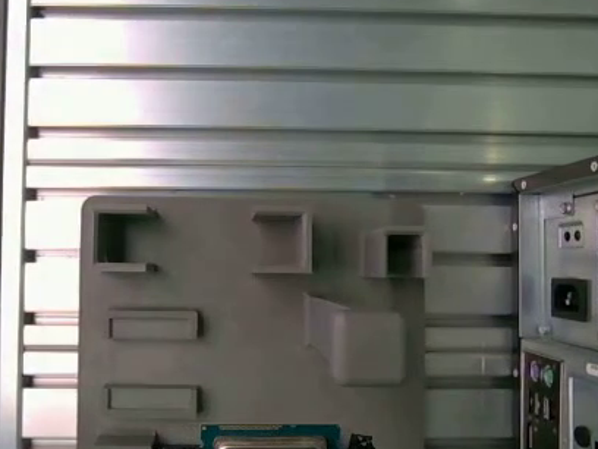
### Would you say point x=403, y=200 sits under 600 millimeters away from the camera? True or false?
true

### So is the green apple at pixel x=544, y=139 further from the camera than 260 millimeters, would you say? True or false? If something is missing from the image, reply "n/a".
n/a

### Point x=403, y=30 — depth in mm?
397 millimeters

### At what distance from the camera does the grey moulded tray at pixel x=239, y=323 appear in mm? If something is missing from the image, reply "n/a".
362 millimeters

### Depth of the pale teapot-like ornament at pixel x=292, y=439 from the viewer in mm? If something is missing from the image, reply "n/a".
n/a

